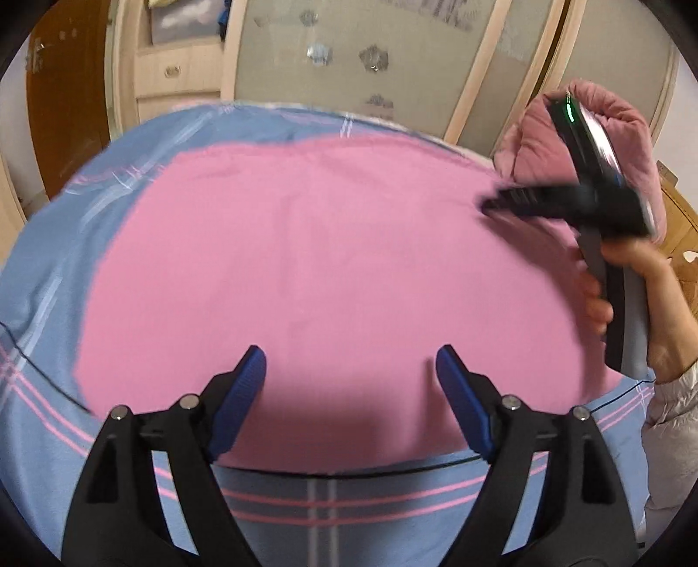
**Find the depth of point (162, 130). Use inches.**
15.7 inches

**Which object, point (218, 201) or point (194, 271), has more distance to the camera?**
Point (218, 201)

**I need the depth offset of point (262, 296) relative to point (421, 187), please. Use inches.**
-3.3 inches

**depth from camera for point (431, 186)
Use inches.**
9.0 inches

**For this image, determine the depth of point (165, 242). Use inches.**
5.9 inches

